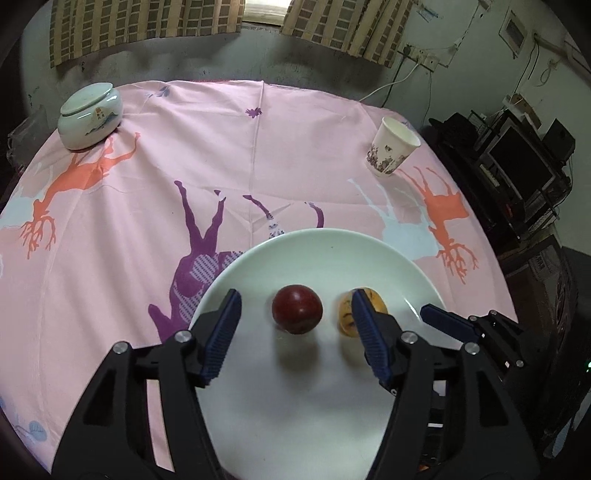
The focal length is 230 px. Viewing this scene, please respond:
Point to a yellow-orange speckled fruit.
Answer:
[345, 313]

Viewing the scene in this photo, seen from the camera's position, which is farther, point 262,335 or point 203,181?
point 203,181

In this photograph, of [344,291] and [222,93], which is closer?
[344,291]

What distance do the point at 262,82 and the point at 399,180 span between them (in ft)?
1.17

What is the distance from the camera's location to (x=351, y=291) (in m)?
0.20

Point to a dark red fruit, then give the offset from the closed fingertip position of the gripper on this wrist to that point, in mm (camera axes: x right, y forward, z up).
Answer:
(297, 309), offset (2, 25, -19)

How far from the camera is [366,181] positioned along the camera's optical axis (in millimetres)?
326

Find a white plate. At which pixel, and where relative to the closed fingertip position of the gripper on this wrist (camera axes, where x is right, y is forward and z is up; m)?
(332, 243), offset (0.035, 0.084, 0.026)

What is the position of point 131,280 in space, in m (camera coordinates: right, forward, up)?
(-0.148, 0.163, -0.042)

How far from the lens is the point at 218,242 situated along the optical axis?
21.3 centimetres

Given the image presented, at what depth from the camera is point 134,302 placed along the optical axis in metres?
0.15

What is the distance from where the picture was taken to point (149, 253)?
0.616 ft

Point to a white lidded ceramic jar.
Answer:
[90,115]

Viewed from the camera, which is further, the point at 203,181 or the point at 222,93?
the point at 222,93

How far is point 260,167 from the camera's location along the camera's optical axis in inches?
11.38

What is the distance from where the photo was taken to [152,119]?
29.6cm

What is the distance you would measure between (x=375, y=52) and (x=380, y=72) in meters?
0.20

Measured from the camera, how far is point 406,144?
0.926ft

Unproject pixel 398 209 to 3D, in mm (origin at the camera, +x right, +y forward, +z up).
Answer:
(149, 305, 36)

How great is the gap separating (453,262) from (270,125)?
362 millimetres

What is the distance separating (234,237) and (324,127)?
0.917 ft

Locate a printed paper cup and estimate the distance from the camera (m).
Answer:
[392, 146], 0.297 m
